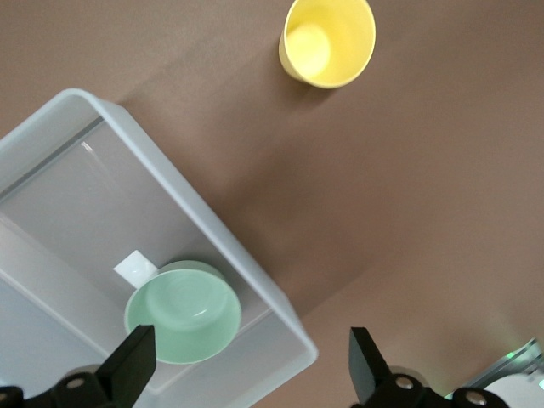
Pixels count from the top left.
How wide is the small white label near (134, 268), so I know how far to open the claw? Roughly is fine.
36 millimeters
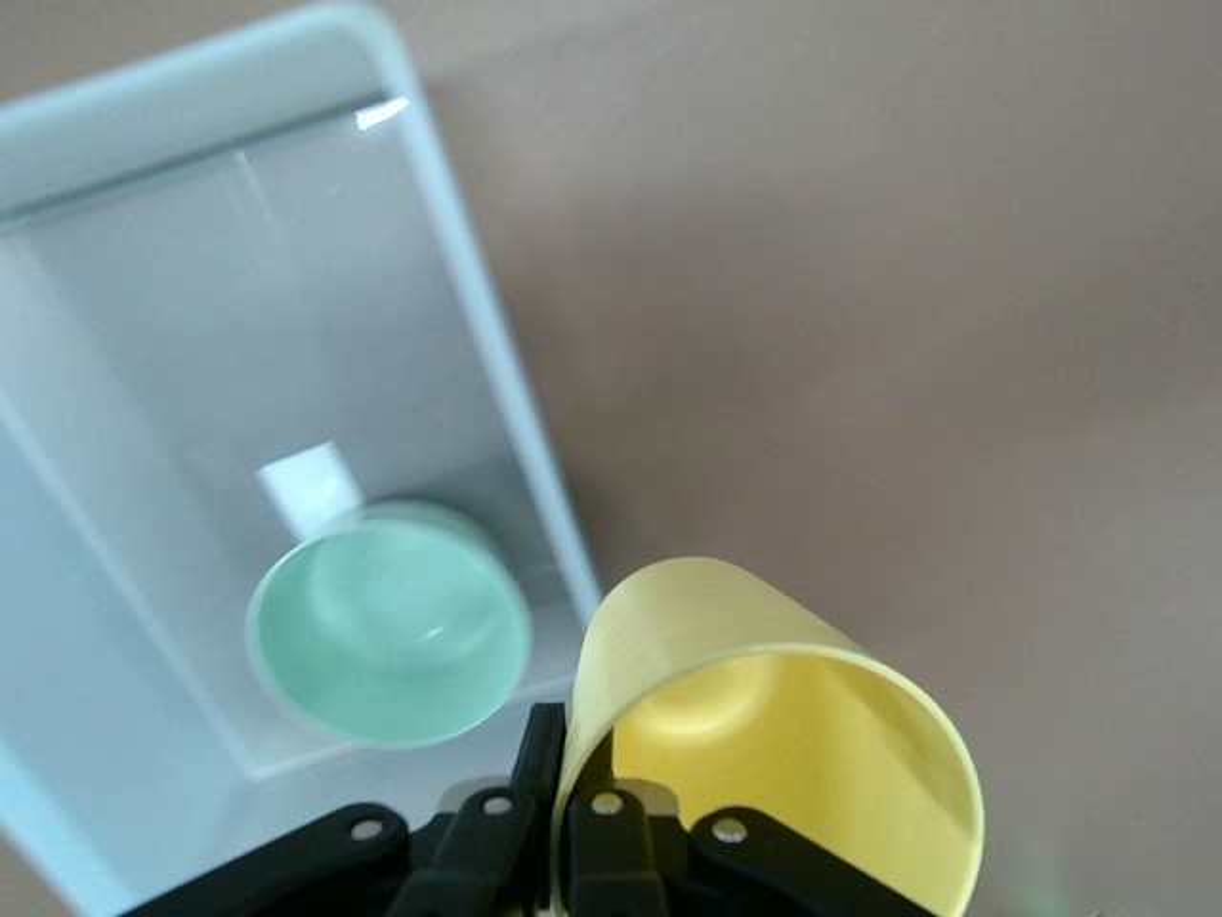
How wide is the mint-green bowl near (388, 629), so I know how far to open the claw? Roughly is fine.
122 millimeters
